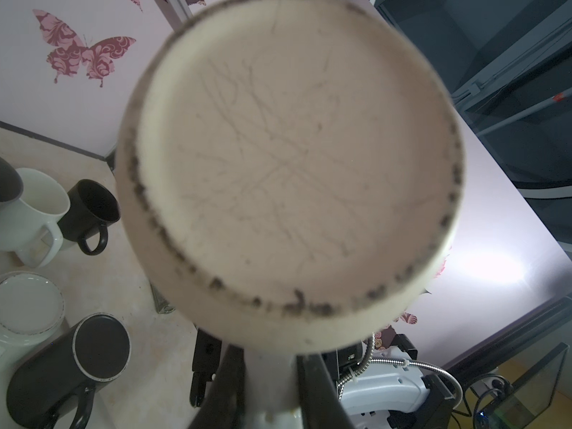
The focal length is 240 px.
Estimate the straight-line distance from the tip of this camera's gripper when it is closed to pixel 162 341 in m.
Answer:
0.542

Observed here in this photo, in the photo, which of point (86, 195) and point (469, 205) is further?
point (469, 205)

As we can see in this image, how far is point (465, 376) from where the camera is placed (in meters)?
0.675

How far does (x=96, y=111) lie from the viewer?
584 millimetres

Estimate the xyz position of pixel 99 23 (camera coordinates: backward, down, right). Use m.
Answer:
(-0.444, -0.362, -0.380)

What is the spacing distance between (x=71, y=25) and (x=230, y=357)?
644 mm

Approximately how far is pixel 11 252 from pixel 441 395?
631mm

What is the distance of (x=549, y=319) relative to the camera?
67.8 cm

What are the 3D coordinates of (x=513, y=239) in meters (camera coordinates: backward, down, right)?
(-0.705, 0.062, 0.616)

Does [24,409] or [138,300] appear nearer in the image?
[24,409]

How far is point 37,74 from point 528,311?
1.278m

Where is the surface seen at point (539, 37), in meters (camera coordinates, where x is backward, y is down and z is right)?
(-1.842, -1.212, 1.845)

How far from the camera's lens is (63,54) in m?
0.441

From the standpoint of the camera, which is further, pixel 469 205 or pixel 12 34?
pixel 469 205

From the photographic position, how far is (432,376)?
1.149 feet

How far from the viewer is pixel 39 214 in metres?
0.311

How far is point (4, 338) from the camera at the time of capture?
0.219 meters

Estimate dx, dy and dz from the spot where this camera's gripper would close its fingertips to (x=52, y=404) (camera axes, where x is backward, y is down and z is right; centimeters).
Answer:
(-16.5, 15.4, -25.7)

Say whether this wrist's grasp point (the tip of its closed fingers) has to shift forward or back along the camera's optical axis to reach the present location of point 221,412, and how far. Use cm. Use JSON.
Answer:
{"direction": "back", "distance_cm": 3.5}

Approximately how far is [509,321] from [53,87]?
4.067 ft

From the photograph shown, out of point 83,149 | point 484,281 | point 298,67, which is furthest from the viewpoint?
point 484,281

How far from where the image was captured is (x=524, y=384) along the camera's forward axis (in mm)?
530

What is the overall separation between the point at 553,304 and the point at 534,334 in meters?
0.090

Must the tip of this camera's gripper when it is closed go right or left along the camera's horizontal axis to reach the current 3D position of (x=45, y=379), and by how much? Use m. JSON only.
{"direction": "left", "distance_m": 0.262}

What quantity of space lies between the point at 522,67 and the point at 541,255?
2.207 metres

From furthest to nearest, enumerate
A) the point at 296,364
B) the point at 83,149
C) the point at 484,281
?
the point at 484,281, the point at 83,149, the point at 296,364

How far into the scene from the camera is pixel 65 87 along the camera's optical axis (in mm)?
489
